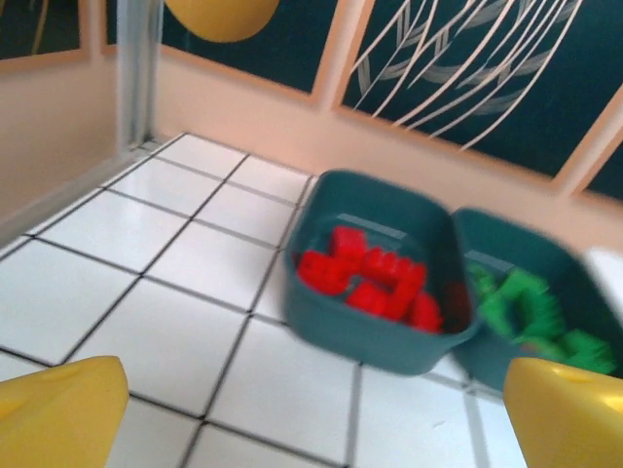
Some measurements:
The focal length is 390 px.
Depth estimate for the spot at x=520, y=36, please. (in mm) 442
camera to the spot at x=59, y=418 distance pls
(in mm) 70
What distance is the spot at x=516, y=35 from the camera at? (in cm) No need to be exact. 44
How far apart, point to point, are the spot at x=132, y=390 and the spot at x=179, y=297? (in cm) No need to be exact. 9
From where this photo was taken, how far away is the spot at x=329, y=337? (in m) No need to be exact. 0.30
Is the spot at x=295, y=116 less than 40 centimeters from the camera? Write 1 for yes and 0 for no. 0
